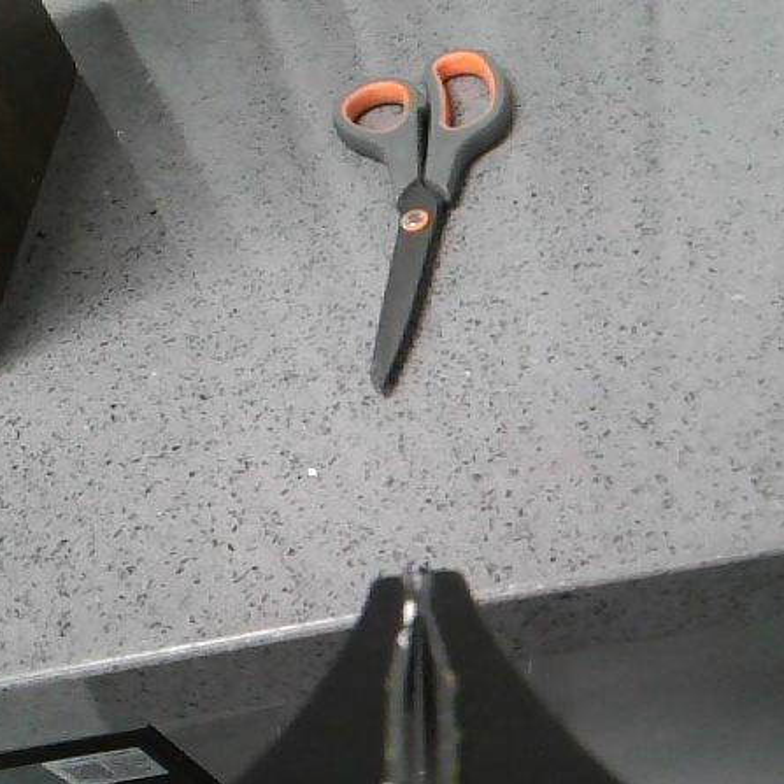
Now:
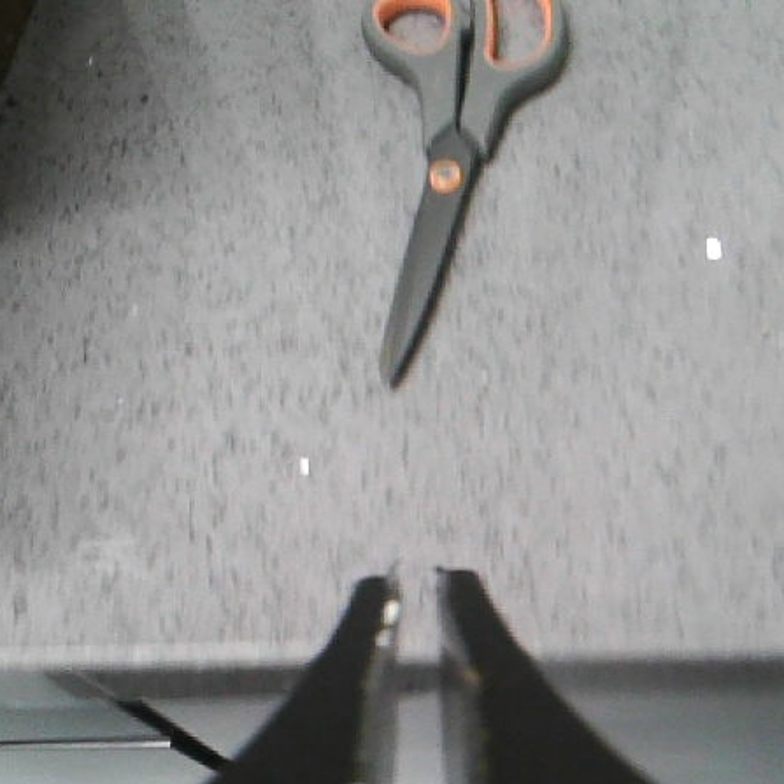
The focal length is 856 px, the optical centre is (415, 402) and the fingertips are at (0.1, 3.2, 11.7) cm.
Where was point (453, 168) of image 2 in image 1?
[421, 214]
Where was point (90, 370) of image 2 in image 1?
[117, 427]
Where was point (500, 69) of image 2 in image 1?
[455, 133]
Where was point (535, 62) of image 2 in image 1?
[484, 121]
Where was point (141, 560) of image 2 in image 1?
[170, 570]
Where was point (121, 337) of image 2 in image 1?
[144, 396]
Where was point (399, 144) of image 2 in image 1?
[374, 207]
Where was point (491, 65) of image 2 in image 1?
[448, 132]
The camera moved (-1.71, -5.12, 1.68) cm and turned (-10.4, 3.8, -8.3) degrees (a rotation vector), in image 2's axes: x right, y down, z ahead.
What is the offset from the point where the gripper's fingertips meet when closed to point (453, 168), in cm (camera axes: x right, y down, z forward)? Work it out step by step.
Match in image 1: (421, 214)
Lens distortion: small
With the camera's turn undone = (421, 214) rotated by (10.4, -3.8, 8.3) degrees = (403, 42)
Shift in y = 42 - 168 = -126 px
Pixels from centre = 42 - 402 = -360 px
Depth = (focal length * move down - pixels from centre * move ahead) / shift = (856 * (-5.12) - (-360) * 1.68) / (-126) = (-4382.72 - (-604.8)) / (-126) = -3777.92 / (-126) = 30.0 cm
Right of the camera = (x - centre x) * depth / focal length = (453 - 415) * 30.0 / 856 = 1.3 cm
Down from the camera = (y - centre y) * depth / focal length = (168 - 402) * 30.0 / 856 = -8.2 cm
From the fingertips = (right, down, depth) - fingertips = (1.3, -8.2, 30.0) - (0.1, 3.2, 11.7) = (1.2, -11.4, 18.3) cm
Between the fingers? no
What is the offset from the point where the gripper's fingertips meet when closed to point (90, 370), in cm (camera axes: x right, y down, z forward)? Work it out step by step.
Match in image 1: (117, 427)
Lens distortion: small
With the camera's turn undone = (117, 427) rotated by (10.4, -3.8, 8.3) degrees = (57, 220)
Shift in y = 220 - 370 = -150 px
Pixels from centre = 220 - 402 = -182 px
Depth = (focal length * move down - pixels from centre * move ahead) / shift = (856 * (-5.12) - (-182) * 1.68) / (-150) = (-4382.72 - (-305.76)) / (-150) = -4076.96 / (-150) = 27.2 cm
Right of the camera = (x - centre x) * depth / focal length = (90 - 415) * 27.2 / 856 = -10.3 cm
Down from the camera = (y - centre y) * depth / focal length = (370 - 402) * 27.2 / 856 = -1.0 cm
From the fingertips = (right, down, depth) - fingertips = (-10.3, -1.0, 27.2) - (0.1, 3.2, 11.7) = (-10.4, -4.2, 15.5) cm
Between the fingers? no
